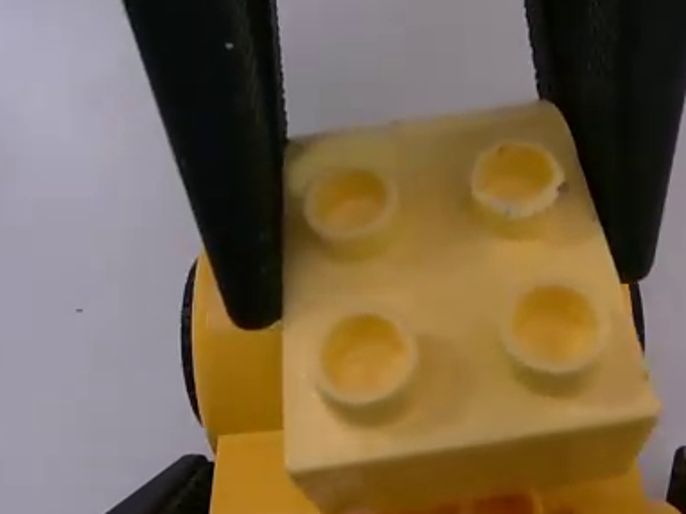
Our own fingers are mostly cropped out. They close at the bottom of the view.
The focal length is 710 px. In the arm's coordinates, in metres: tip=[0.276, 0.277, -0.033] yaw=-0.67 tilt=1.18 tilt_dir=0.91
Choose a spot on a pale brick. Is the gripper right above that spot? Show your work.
Pale brick: at (446, 310)
Spot straight below the gripper: (442, 493)
Offset right in the picture ≈ 0.001 m
Offset up in the picture ≈ 0.005 m
Picture right, in the arm's axes = (cos(yaw), sin(yaw)) = (cos(-0.67), sin(-0.67)) = (0.784, -0.621)
Picture up, in the arm's axes = (-sin(yaw), cos(yaw)) = (0.621, 0.784)
Move = offset right × picture right + offset up × picture up = 0.001 × (0.784, -0.621) + 0.005 × (0.621, 0.784) = (0.004, 0.003) m
Goal = tip + move = (0.276, 0.277) + (0.004, 0.003) = (0.280, 0.280) m
Length of the move = √(0.004² + 0.003²) = 0.005 m
Lined up (within 0.02 m)? 0.005 < 0.02, so yes
